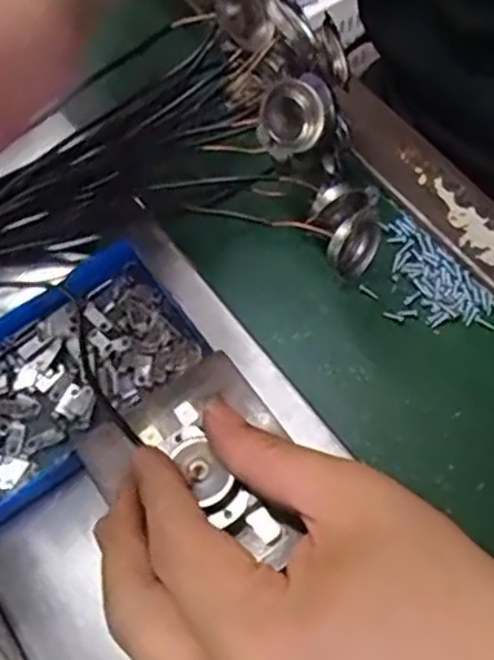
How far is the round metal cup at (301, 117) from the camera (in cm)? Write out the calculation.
Edges: (286, 77), (286, 159)
Actual span ≈ 3.2 cm
Span in pixels = 159 − 77 = 82 px
Focal length ≈ 730 px
Depth = focal length × actual span / span in pixels = 730 × 3.2 / 82 = 28.5 cm
